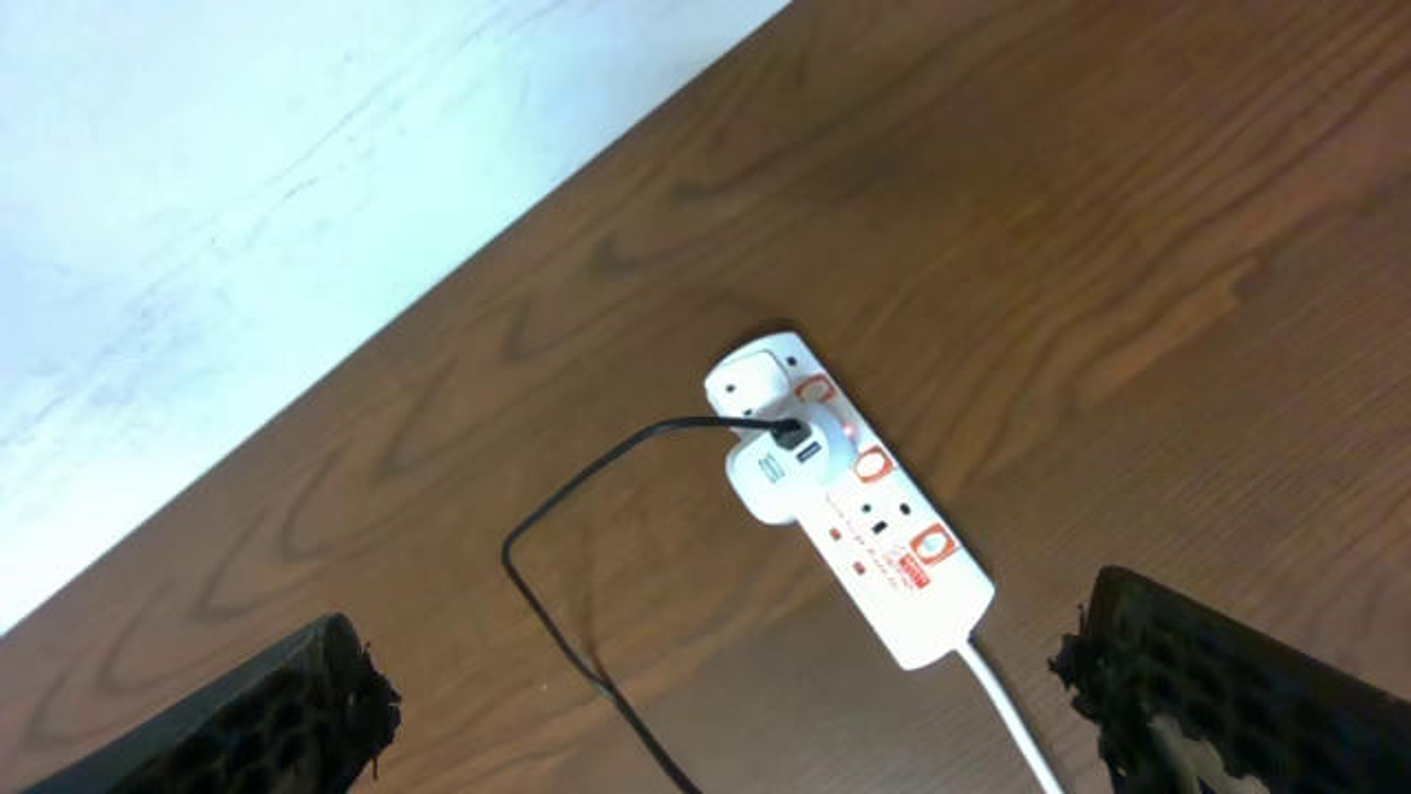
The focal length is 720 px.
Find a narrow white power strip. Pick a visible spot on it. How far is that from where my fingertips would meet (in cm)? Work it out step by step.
Where the fingertips would meet: pixel (697, 656), depth ≈ 9.5 cm
Narrow white power strip: pixel (821, 477), depth ≈ 39.3 cm
Ahead = object depth − fingertip depth = 39.3 − 9.5 = 29.8 cm
Right of the fingertips ≈ 6.7 cm
Down from the fingertips ≈ 1.1 cm
Straight-line distance = √(ahead² + right² + down²) = √(29.8² + 6.7² + 1.1²) = 30.6 cm
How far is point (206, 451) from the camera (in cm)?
58.2
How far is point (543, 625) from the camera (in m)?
0.474
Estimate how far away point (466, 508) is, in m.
0.514
